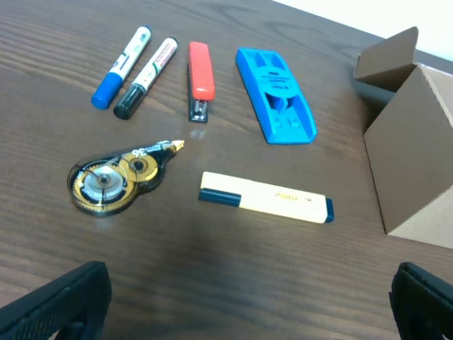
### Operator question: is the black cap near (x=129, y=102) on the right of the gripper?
No.

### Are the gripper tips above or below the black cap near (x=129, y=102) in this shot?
The gripper tips appear below the black cap near (x=129, y=102) in the shot.

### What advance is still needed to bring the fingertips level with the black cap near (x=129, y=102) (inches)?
Looks like 8.1 in.

